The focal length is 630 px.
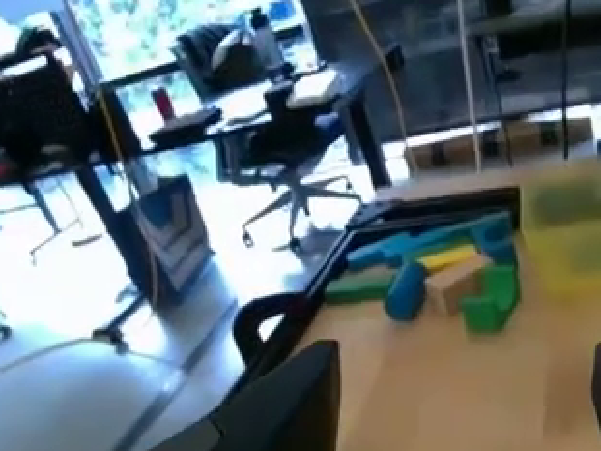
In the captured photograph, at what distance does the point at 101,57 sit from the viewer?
3947 mm

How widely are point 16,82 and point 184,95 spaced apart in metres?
0.937

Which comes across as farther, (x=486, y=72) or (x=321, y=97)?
(x=321, y=97)

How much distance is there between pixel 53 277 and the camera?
3915 mm

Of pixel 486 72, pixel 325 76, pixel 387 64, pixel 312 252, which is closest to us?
pixel 486 72

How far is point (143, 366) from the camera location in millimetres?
2592

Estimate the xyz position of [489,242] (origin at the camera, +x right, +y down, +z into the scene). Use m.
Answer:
(0.186, 0.017, 0.595)

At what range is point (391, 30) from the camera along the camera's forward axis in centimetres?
335.4

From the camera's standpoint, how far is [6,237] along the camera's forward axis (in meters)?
4.311

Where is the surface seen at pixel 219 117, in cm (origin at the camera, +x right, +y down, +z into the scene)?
(-27.3, -37.6, 228.9)

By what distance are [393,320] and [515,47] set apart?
630mm

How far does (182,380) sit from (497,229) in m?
1.979

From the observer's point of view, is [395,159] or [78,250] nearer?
[395,159]

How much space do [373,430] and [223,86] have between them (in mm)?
2789

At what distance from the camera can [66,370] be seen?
110.21 inches

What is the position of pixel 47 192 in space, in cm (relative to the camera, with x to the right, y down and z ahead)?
(-151.5, -19.1, 408.8)

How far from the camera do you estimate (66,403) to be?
8.330ft

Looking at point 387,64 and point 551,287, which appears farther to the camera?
point 387,64

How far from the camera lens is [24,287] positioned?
394.5 cm

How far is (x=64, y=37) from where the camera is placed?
383.8cm

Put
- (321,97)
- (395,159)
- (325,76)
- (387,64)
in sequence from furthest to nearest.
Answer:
(395,159)
(387,64)
(325,76)
(321,97)

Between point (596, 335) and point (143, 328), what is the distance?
8.753ft

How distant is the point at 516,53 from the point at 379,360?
2.277 feet
